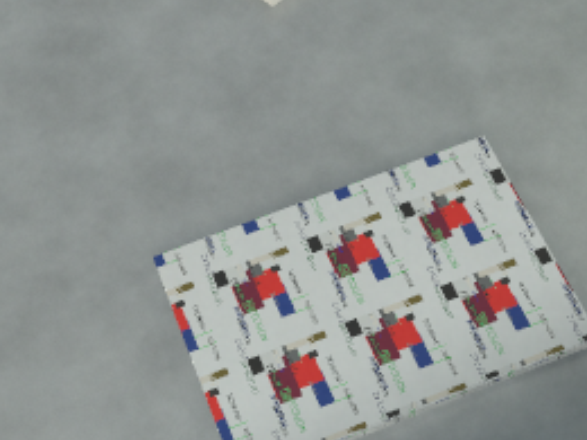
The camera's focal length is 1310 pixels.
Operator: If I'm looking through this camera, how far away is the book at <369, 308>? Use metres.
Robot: Approx. 0.861 meters
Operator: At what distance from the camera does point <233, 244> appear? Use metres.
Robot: Approx. 0.891 meters
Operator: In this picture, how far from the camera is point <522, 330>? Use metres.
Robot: Approx. 0.846 meters
